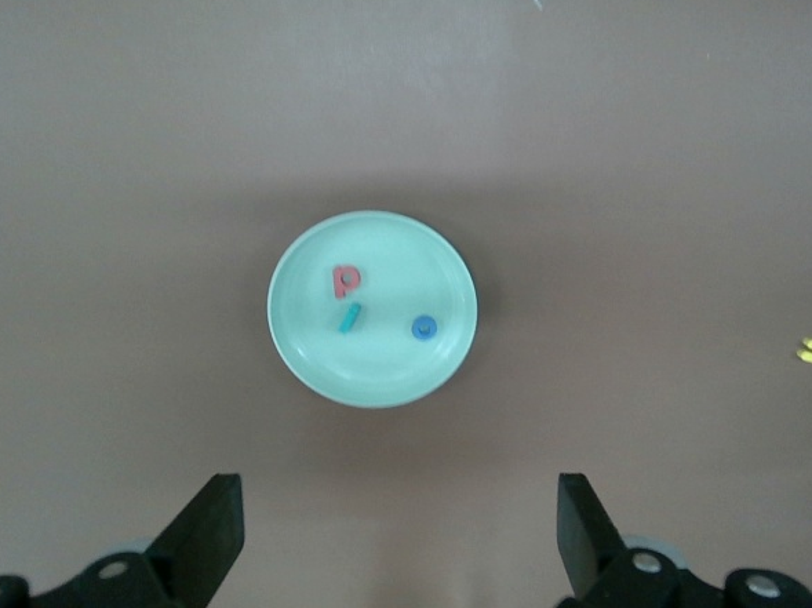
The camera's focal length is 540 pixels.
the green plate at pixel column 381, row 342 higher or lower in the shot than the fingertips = higher
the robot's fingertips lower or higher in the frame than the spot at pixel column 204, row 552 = higher
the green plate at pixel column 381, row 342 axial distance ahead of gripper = 37 centimetres
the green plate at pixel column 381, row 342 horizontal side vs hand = left
